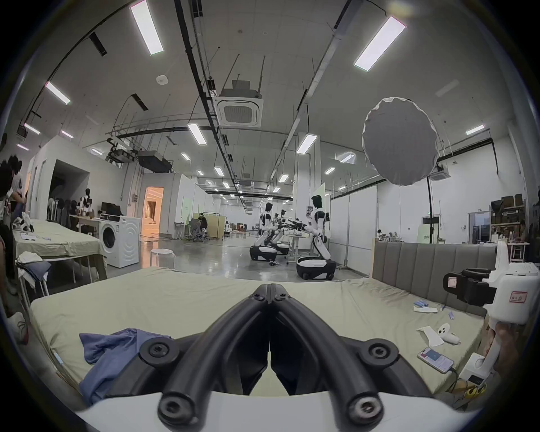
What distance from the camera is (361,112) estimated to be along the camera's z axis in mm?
4241

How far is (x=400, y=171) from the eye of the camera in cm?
112.8

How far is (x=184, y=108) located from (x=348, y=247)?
7.019 m

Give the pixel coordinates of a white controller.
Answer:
(447, 333)

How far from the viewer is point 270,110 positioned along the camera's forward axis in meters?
5.122

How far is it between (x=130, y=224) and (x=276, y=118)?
5956mm

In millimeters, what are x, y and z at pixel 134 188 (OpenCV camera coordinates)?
(-6263, -1303, 5527)

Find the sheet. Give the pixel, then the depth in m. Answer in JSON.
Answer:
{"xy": [186, 301], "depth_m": 0.659}

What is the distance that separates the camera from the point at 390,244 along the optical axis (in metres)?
1.040

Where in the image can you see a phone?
(434, 359)

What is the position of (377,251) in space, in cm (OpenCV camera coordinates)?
(95.0, 31.1, 119.3)

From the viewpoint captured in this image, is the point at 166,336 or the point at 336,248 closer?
the point at 166,336

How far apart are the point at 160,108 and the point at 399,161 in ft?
23.989

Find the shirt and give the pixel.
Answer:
(108, 359)

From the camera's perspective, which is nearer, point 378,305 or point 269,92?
point 378,305

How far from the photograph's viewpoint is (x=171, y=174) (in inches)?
252.31

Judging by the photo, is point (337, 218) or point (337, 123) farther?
point (337, 123)

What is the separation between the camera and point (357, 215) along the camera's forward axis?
3194 mm

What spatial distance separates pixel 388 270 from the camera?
1.005 m

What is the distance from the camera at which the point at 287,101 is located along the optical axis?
452.8 centimetres

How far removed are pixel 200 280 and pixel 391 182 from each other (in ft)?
6.194
